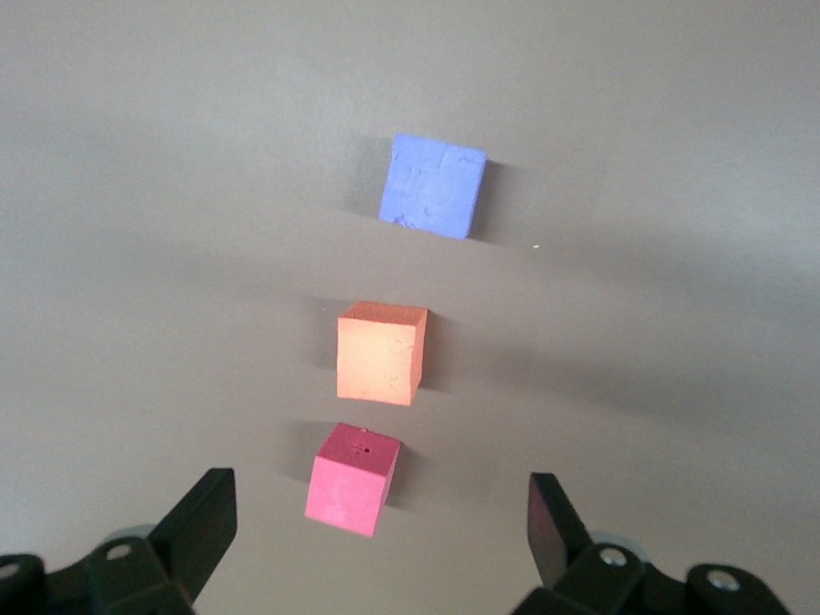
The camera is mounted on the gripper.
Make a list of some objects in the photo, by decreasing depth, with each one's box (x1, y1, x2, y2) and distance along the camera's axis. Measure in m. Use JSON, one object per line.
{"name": "pink cube", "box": [305, 423, 401, 537], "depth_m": 0.393}
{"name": "orange cube", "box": [337, 301, 428, 405], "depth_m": 0.362}
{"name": "blue cube", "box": [379, 135, 487, 240], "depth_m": 0.329}

